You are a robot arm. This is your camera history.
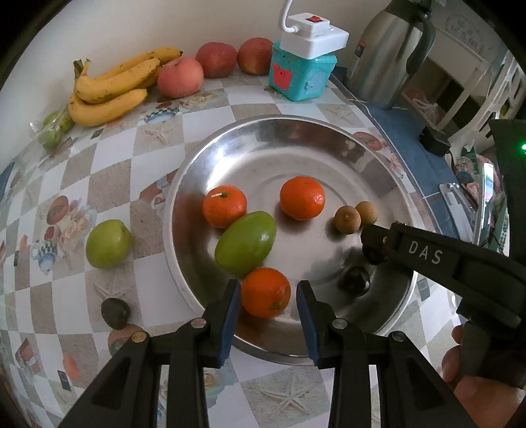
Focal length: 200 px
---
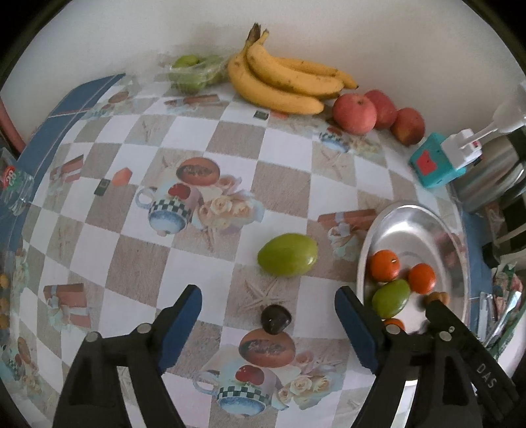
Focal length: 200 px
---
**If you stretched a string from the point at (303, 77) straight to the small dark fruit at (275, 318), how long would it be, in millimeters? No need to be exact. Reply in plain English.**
Roughly 304mm in a straight line.

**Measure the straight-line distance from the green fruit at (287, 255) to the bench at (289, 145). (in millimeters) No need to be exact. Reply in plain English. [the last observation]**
I get 152mm.

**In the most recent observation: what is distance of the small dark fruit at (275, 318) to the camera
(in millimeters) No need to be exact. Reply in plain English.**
157mm or so.

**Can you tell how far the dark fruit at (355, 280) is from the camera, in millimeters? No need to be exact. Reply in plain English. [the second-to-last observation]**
Roughly 150mm from the viewpoint.

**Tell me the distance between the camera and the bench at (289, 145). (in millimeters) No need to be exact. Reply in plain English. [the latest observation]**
Approximately 243mm.

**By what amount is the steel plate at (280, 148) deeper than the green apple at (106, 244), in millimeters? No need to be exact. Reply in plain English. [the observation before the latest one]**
The gap is 83mm.

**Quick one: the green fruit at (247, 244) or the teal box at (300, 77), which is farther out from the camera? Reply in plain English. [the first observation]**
I think the teal box.

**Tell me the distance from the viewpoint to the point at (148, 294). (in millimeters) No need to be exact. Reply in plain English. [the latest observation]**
Roughly 162mm from the viewpoint.

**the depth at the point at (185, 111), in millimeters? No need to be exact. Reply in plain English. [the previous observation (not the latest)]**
Roughly 221mm from the viewpoint.

